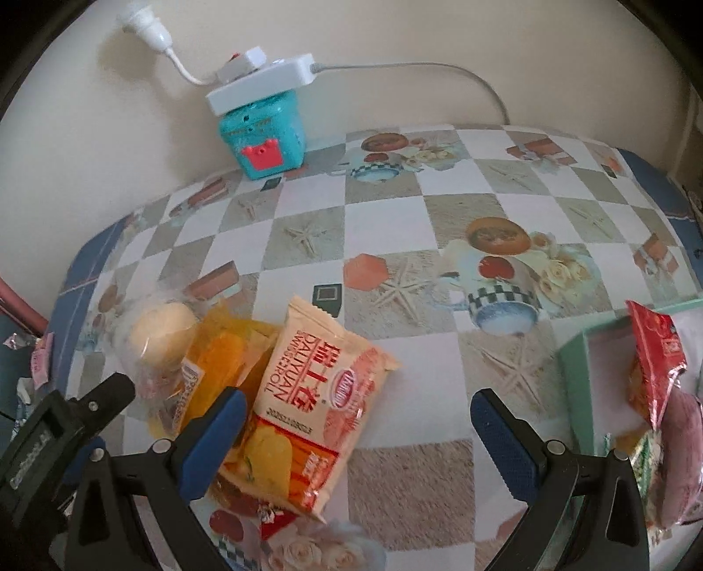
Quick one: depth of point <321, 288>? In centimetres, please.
18.3 cm.
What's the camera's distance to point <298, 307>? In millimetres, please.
Depth: 141 mm.
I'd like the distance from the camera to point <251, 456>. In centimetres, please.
Roughly 10.0 cm.
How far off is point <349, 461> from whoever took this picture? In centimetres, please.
Point <349, 461> sits about 12.8 cm away.
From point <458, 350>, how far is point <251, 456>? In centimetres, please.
~12.2 cm
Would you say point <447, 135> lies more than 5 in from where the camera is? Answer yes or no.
Yes.
